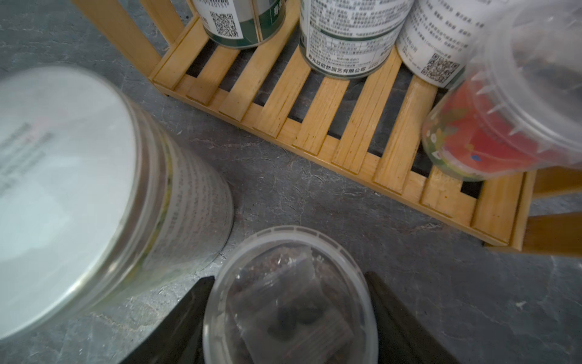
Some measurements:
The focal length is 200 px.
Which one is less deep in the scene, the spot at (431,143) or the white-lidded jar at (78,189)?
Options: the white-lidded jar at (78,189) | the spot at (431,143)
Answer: the white-lidded jar at (78,189)
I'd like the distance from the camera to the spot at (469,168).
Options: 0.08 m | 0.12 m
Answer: 0.12 m
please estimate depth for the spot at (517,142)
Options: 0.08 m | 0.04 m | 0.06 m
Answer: 0.08 m
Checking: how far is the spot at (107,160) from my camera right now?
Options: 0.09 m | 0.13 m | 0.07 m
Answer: 0.07 m
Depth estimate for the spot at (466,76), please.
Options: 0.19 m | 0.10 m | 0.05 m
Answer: 0.10 m
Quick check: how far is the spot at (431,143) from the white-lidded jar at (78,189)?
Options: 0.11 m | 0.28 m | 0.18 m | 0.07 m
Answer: 0.18 m
